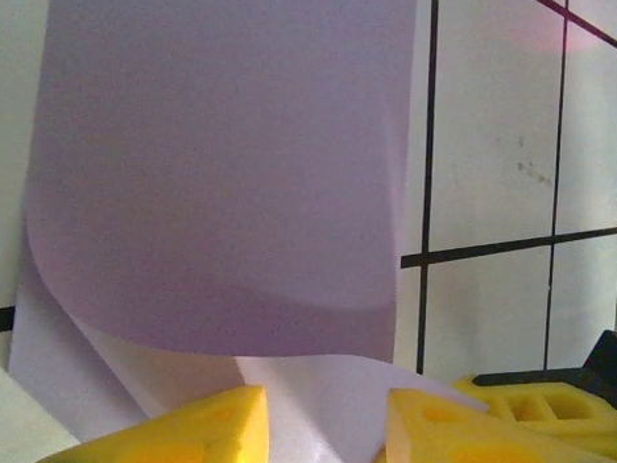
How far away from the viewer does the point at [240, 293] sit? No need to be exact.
119 mm
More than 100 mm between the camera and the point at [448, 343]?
yep
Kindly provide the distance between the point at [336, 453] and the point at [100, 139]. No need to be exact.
94 mm
